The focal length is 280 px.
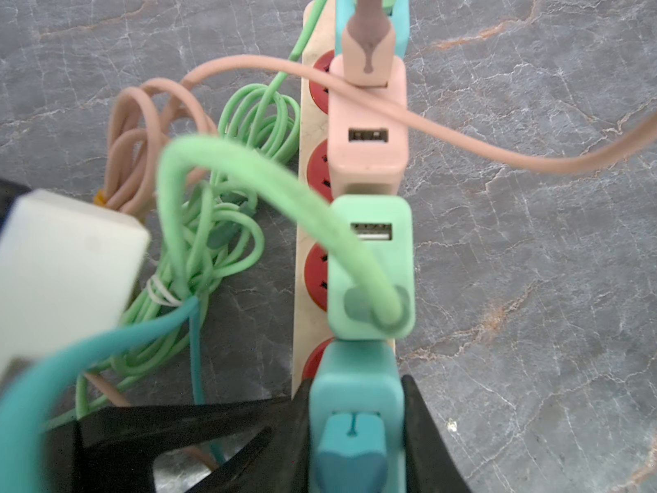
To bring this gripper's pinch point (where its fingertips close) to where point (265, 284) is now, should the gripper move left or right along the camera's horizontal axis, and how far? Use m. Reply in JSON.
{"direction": "left", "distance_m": 0.043}

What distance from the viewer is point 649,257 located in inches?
6.11

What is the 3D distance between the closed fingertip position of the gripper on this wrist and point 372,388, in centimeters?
2.8

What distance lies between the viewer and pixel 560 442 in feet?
0.469

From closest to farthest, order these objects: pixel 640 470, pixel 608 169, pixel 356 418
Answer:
pixel 356 418
pixel 640 470
pixel 608 169

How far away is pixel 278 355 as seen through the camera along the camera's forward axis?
0.152m

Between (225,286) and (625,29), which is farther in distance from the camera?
(625,29)

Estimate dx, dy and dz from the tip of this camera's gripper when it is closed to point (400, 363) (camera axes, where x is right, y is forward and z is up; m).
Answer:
(0.031, 0.055, -0.012)

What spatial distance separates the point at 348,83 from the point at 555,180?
0.160 meters

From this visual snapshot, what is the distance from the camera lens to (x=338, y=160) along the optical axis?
83 mm

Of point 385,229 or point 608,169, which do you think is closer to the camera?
point 385,229

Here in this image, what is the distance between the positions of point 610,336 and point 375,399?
6.82 inches

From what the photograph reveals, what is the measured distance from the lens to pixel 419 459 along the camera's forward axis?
0.063 meters

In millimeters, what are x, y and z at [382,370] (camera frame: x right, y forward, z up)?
(15, 74, -31)

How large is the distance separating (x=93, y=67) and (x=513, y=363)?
295mm

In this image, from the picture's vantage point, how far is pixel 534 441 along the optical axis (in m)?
0.144

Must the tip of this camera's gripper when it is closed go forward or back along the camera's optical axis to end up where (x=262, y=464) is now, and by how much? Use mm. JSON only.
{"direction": "back", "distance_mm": 31}

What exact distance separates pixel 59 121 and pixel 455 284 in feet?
0.805

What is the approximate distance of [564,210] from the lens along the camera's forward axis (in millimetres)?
161

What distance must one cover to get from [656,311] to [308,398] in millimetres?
215

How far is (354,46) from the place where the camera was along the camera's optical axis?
0.073m

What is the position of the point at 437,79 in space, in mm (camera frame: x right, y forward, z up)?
(72, 174, 102)

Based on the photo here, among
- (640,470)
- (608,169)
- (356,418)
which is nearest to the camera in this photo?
(356,418)

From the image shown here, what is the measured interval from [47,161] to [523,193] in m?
0.279

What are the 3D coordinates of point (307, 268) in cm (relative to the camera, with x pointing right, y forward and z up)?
(-0.8, 11.7, -0.8)

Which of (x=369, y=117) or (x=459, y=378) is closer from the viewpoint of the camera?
(x=369, y=117)

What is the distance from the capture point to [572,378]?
14.7 centimetres
